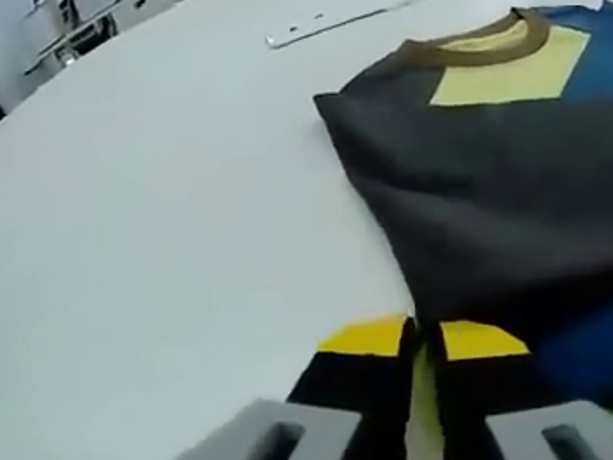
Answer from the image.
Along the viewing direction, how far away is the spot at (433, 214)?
~14.5 centimeters
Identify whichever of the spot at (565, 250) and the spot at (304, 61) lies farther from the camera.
the spot at (304, 61)
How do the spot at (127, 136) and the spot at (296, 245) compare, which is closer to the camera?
the spot at (296, 245)
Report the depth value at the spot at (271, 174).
~21.2 centimeters
